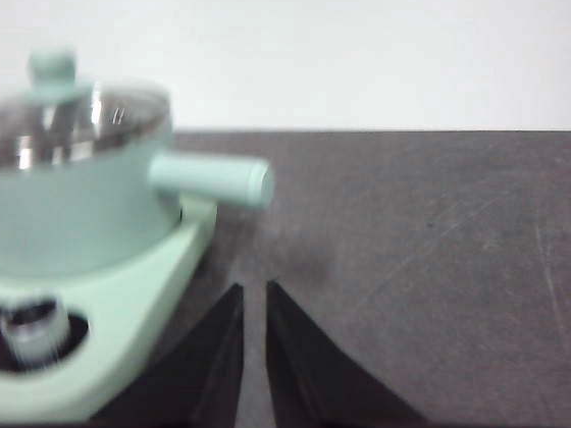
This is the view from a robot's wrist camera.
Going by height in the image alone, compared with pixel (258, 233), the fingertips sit lower.
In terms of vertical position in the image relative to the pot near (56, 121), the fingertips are further down.
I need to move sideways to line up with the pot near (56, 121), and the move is 14 centimetres left.
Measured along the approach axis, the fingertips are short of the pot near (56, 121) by 22 centimetres.
